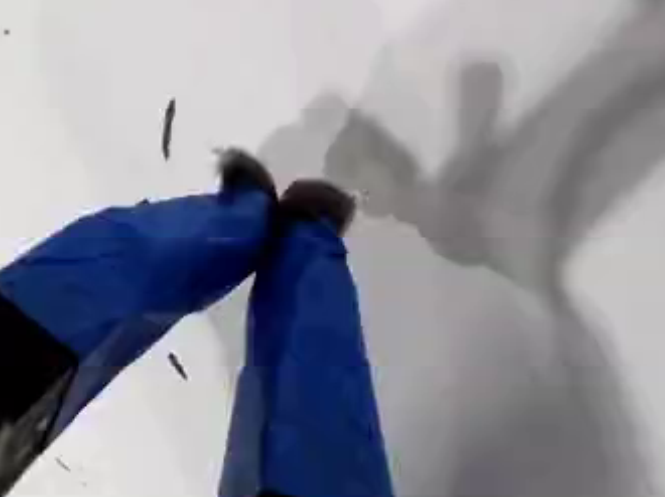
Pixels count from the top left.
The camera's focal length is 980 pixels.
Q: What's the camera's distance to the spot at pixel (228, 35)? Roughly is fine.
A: 8 in.
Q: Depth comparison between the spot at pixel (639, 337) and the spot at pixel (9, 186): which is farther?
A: The spot at pixel (9, 186).
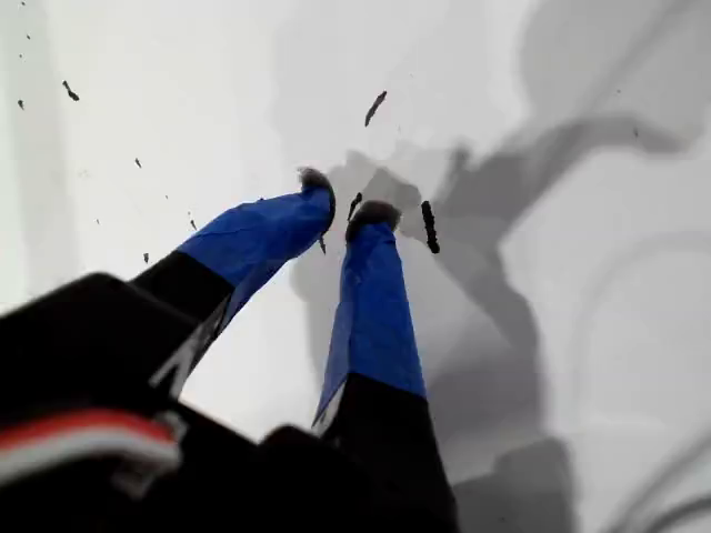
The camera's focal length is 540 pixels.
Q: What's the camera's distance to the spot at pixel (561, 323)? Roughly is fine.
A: 6 in.
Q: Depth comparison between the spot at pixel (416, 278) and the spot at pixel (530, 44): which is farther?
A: The spot at pixel (416, 278).
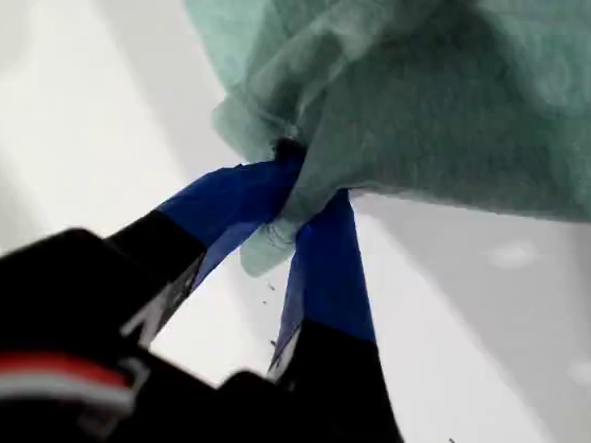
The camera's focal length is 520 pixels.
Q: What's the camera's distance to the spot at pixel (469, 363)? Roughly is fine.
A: 8 in.
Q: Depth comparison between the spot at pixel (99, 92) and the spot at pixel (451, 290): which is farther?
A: The spot at pixel (99, 92).
